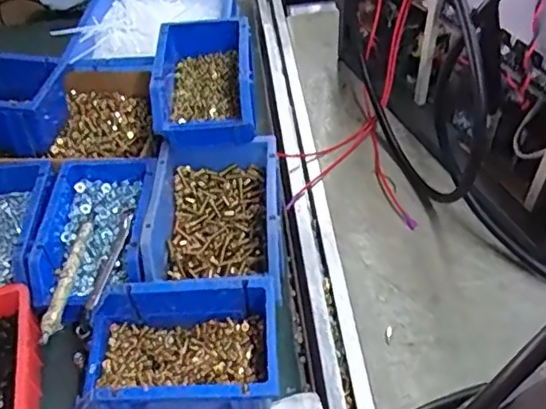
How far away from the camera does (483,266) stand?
594mm

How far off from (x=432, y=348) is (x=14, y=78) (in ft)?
1.785

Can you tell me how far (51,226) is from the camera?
546 millimetres

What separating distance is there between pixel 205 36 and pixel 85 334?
0.366 m

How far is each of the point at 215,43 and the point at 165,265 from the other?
28.7 centimetres

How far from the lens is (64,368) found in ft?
1.643

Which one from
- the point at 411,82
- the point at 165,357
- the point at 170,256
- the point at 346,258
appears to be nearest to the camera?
the point at 165,357

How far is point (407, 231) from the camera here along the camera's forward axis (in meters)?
0.631

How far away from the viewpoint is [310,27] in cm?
96.0

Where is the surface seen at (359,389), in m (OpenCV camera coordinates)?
(0.077, 0.166, 0.507)

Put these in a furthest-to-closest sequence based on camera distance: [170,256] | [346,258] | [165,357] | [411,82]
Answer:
[411,82] > [346,258] > [170,256] > [165,357]

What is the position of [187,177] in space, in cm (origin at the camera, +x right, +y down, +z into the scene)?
(-9.0, -2.9, 60.3)

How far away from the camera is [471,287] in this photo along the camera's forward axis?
0.574m

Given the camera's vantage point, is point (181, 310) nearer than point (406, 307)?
Yes

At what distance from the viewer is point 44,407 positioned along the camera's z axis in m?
0.473

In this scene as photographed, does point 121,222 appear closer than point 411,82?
Yes

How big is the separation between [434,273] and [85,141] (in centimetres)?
41.7

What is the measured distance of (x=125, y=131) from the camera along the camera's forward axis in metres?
0.663

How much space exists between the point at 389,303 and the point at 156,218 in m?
0.242

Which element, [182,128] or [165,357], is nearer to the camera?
[165,357]

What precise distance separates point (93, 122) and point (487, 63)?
44.1cm

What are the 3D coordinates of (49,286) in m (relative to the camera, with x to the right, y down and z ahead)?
(-0.204, 0.075, 0.515)

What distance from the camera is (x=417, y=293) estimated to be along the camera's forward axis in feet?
1.881
